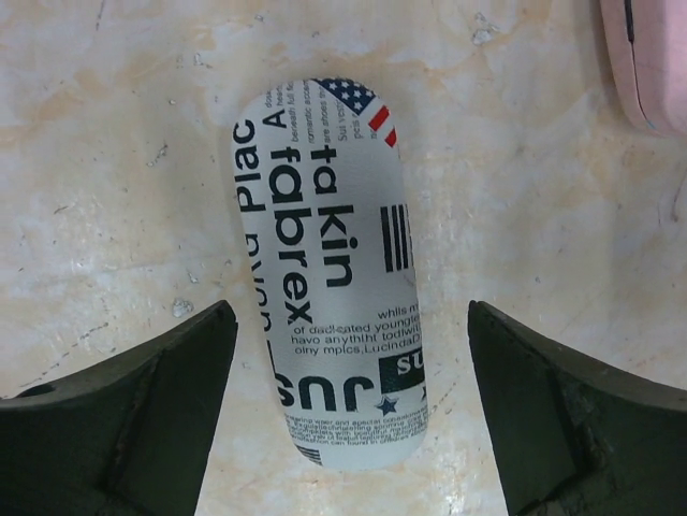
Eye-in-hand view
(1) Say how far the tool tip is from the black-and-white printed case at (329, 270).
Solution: 1.7 centimetres
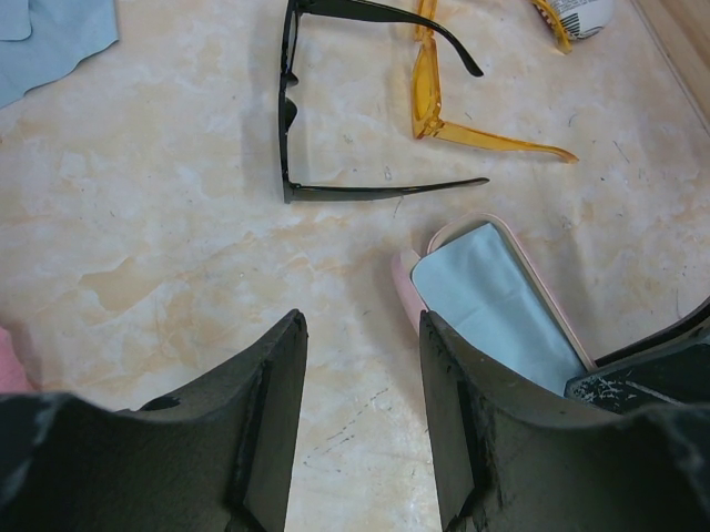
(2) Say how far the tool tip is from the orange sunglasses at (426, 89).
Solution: 22.0 centimetres
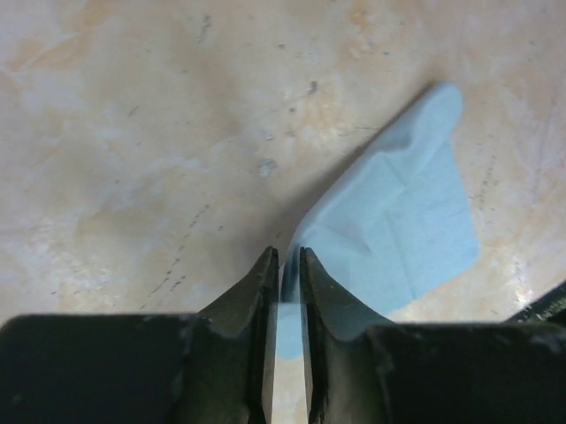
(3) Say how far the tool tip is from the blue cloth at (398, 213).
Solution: 7.3 centimetres
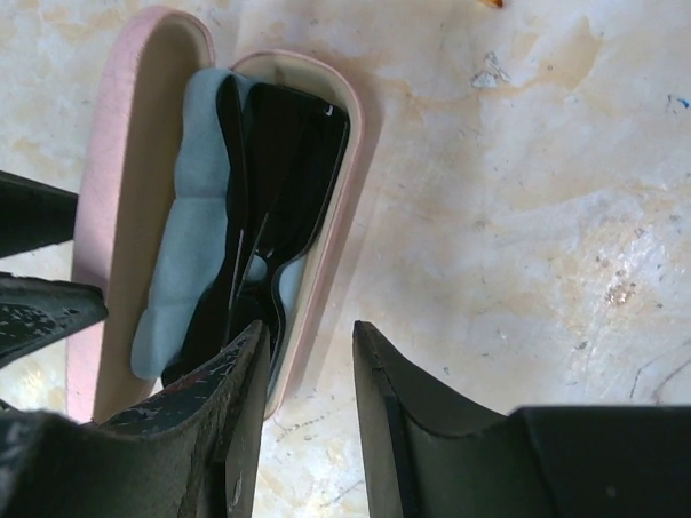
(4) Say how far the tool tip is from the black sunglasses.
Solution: 6.2 centimetres
